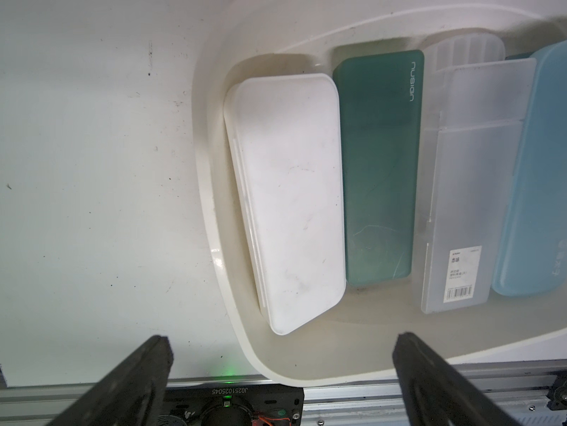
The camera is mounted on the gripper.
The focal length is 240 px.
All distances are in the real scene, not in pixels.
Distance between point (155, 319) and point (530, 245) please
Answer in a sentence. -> I'd say 0.391 metres.
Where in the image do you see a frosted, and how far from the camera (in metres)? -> (471, 207), 0.213 metres
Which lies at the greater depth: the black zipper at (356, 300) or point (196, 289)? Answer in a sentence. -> I can't see the black zipper here.
